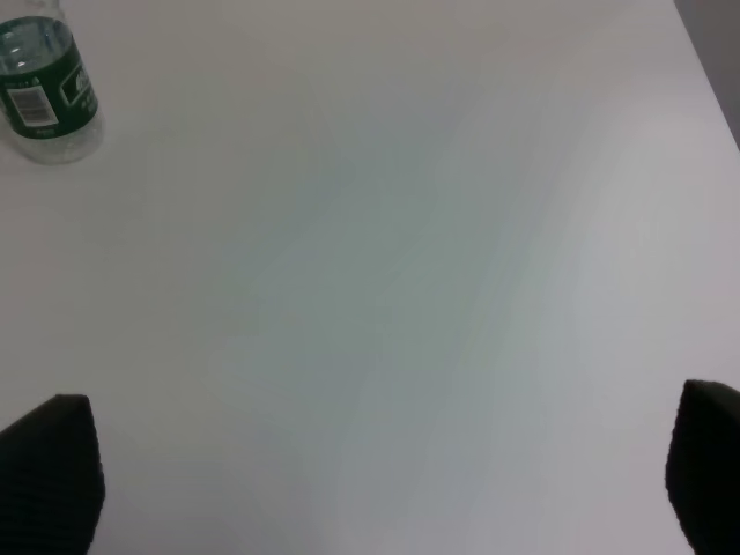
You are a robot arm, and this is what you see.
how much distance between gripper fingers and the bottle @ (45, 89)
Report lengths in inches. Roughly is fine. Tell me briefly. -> The bottle @ (45, 89) lies roughly 13 in from the fingertips.
